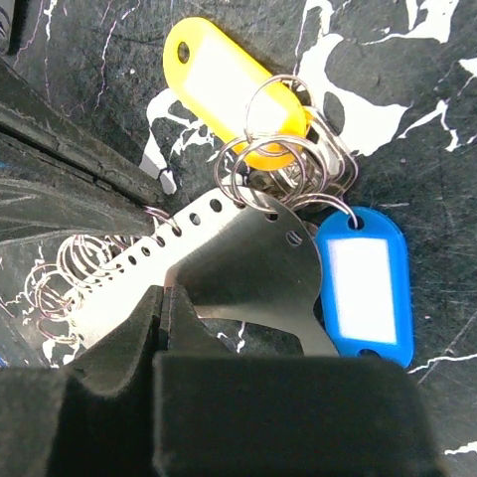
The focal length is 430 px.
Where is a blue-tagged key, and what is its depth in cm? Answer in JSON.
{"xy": [367, 298], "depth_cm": 10.9}
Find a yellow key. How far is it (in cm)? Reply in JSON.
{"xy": [214, 75], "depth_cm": 10.9}
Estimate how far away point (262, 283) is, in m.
0.13
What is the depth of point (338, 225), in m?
0.11
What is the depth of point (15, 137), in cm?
11.0
